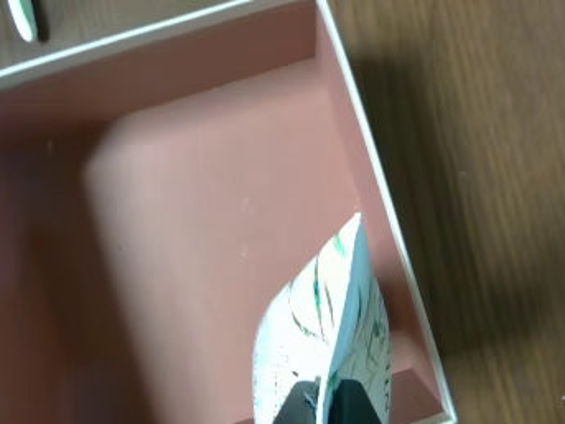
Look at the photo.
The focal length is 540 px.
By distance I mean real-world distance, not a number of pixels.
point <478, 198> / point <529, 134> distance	48 millimeters
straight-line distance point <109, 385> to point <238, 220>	118 millimeters
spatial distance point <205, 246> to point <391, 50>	156 millimeters
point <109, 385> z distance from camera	307 millimeters
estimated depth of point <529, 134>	303 millimeters
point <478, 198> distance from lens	303 millimeters
